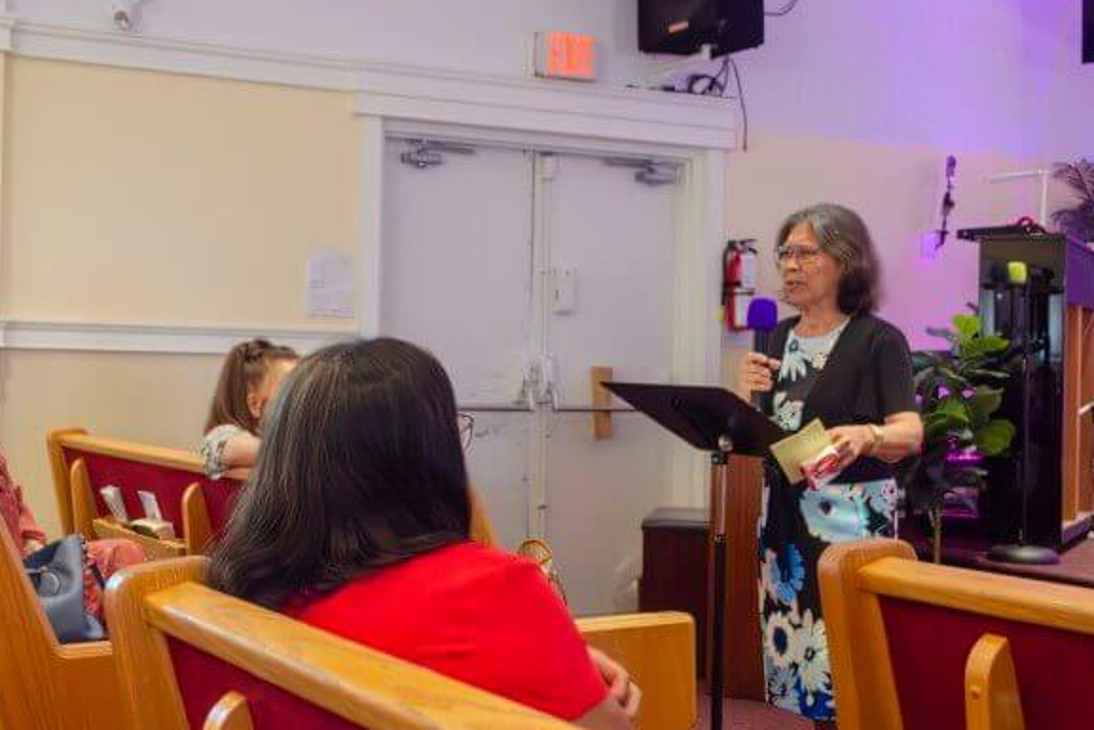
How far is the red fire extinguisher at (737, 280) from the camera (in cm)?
556.6
